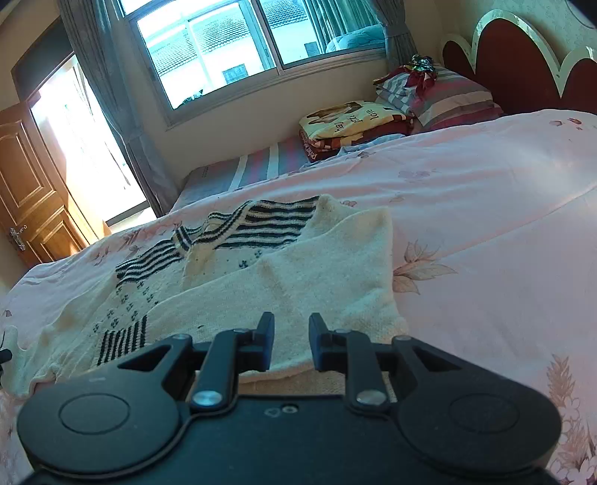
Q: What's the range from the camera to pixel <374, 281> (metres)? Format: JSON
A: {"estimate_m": 0.23}
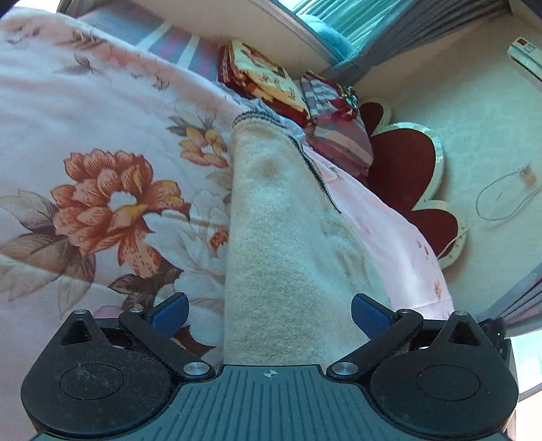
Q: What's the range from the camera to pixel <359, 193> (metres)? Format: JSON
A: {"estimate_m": 0.54}
